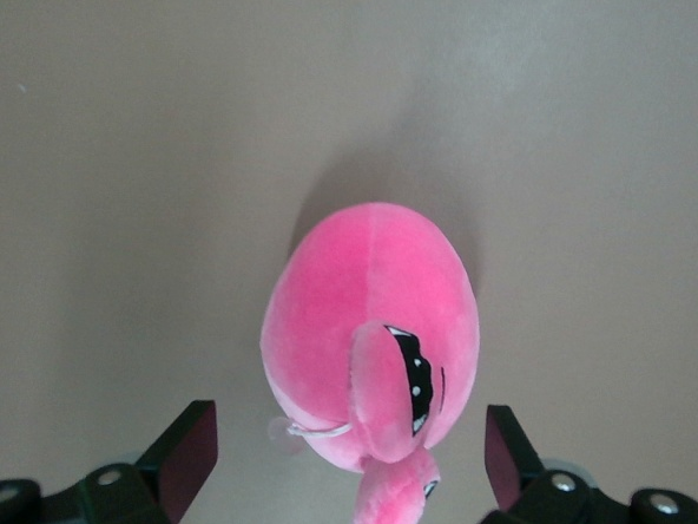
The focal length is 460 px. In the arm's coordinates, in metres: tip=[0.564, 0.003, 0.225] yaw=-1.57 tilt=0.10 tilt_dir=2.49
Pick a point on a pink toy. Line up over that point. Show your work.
Pink toy: pixel (370, 328)
Spot straight below the gripper: (361, 391)
Error right in the image ≈ 0.002 m
Error up in the image ≈ 0.021 m
Image right, in the arm's axes = (cos(yaw), sin(yaw)) = (cos(-1.57), sin(-1.57)) = (0.001, -1.000)
Image up, in the arm's axes = (-sin(yaw), cos(yaw)) = (1.000, 0.001)
Move = error right × image right + error up × image up = 0.002 × (0.001, -1.000) + 0.021 × (1.000, 0.001) = (0.021, -0.002) m
Goal = tip + move = (0.564, 0.003) + (0.021, -0.002) = (0.585, 0.001) m
Length of the move = √(0.021² + (-0.002)²) = 0.021 m
Lined up to begin with (within 0.02 m)? 0.021 ≥ 0.02, so no
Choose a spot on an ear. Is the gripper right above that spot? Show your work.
Ear: pixel (379, 391)
Spot straight below the gripper: (361, 391)
Error right in the image ≈ 0.008 m
Error up in the image ≈ 0.001 m
Image right, in the arm's axes = (cos(yaw), sin(yaw)) = (cos(-1.57), sin(-1.57)) = (0.001, -1.000)
Image up, in the arm's axes = (-sin(yaw), cos(yaw)) = (1.000, 0.001)
Move = error right × image right + error up × image up = 0.008 × (0.001, -1.000) + 0.001 × (1.000, 0.001) = (0.001, -0.008) m
Goal = tip + move = (0.564, 0.003) + (0.001, -0.008) = (0.565, -0.005) m
Length of the move = √(0.001² + (-0.008)²) = 0.008 m
Lined up (within 0.02 m)? 0.008 < 0.02, so yes
